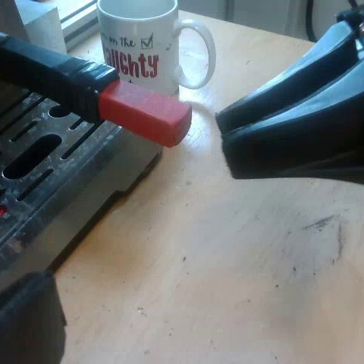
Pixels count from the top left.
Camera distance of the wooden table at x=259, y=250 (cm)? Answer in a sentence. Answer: The wooden table at x=259, y=250 lies at roughly 36.0 cm from the camera.
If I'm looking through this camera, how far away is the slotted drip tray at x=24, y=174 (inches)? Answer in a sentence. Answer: From the viewpoint of this photo, the slotted drip tray at x=24, y=174 is 14.0 in away.
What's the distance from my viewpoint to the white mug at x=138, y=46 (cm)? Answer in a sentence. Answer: The camera sees the white mug at x=138, y=46 at a depth of 45.9 cm.
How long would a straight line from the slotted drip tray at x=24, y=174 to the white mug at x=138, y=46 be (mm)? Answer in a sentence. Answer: The white mug at x=138, y=46 lies at a distance from the slotted drip tray at x=24, y=174 of about 182 mm.
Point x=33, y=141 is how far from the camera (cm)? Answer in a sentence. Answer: The z-distance from the camera to point x=33, y=141 is 37.0 cm.
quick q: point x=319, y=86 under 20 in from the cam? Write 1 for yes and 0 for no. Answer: 1
